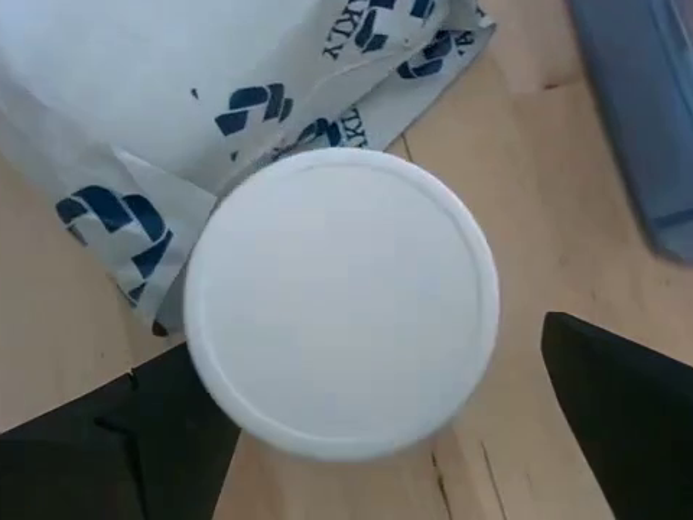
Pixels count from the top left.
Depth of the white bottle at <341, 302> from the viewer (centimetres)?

6.0 centimetres

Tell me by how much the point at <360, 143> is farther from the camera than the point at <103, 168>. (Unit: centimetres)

3.6 centimetres

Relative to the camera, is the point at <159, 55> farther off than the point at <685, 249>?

no

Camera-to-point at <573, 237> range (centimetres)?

11.7 centimetres

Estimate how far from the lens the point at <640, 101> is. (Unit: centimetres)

10.9 centimetres

